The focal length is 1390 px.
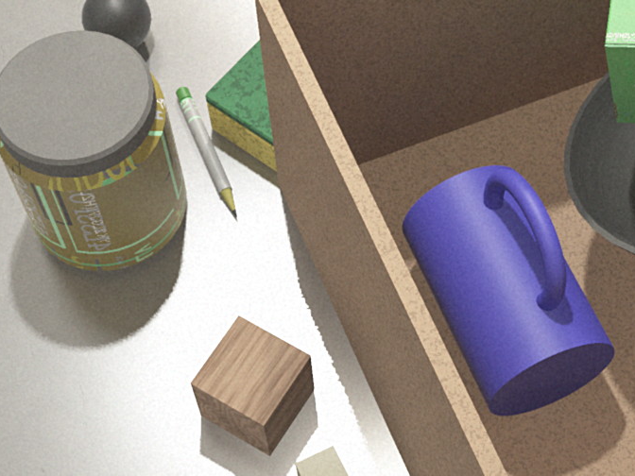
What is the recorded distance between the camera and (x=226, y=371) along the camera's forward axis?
667mm

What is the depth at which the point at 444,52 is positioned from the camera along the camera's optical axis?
2.310 feet

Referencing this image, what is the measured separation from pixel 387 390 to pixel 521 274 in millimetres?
84

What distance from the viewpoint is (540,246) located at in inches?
24.72

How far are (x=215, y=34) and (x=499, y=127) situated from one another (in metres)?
0.177

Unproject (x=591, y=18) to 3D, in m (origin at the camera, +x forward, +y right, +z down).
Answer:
(0.730, 0.145, -0.116)

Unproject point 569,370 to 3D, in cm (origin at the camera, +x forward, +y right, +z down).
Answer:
(66.1, 12.1, 6.4)

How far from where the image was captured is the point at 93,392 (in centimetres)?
71.1

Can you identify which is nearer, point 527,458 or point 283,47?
point 283,47

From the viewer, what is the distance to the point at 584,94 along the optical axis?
30.78 inches

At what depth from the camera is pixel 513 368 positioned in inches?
25.18

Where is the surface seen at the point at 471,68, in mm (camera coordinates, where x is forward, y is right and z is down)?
(727, 81, -89)

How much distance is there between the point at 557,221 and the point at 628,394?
4.10 inches

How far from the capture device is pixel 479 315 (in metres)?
0.656

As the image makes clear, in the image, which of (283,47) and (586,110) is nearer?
(283,47)

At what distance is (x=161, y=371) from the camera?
0.714m

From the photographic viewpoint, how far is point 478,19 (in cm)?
69.1

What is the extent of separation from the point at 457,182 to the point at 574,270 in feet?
0.306

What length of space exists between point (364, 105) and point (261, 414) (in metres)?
0.172

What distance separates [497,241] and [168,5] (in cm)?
27.9
